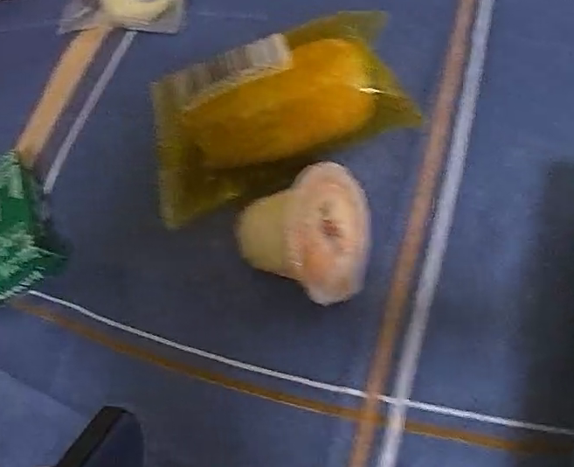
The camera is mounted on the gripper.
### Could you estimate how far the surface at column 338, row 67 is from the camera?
The depth of the surface at column 338, row 67 is 205 millimetres.

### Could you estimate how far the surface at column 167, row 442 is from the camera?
The depth of the surface at column 167, row 442 is 190 millimetres.

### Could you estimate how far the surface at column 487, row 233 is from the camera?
The depth of the surface at column 487, row 233 is 194 millimetres.

